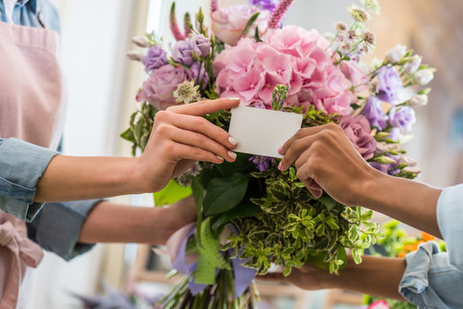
Tell me the distance from the viewpoint to pixel (272, 246). I need it in centimetres. -> 103.3 centimeters
Work out how far the white card at pixel (262, 130) is from the camera's viewpoint. I need it in centimetres. -> 93.1 centimeters
Depth of pixel (1, 14) from the viewer (centimetres)? -> 112.0 centimeters
